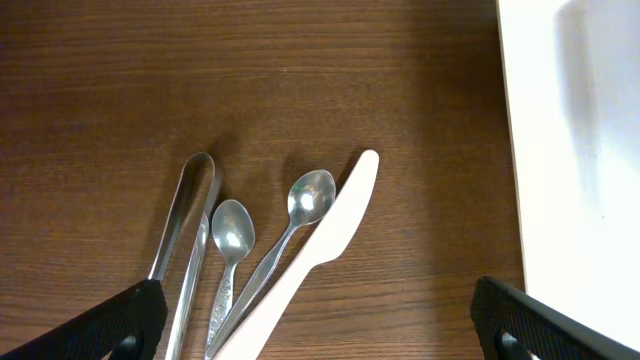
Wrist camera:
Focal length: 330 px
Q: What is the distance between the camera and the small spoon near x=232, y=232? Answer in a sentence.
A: The small spoon near x=232, y=232 sits about 196 mm away.
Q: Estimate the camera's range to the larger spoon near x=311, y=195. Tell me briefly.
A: Close to 197 mm.
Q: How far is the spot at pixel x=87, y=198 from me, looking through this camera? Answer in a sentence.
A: The camera is 216 mm from the spot at pixel x=87, y=198.
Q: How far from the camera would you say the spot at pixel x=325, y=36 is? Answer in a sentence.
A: The camera is 221 mm from the spot at pixel x=325, y=36.
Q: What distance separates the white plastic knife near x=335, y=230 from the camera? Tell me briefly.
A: Estimated at 208 mm.
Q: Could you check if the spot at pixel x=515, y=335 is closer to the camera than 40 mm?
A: no
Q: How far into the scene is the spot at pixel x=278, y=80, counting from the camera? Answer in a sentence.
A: The depth is 219 mm.
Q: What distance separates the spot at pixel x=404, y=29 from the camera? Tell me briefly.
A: 220 mm, roughly.
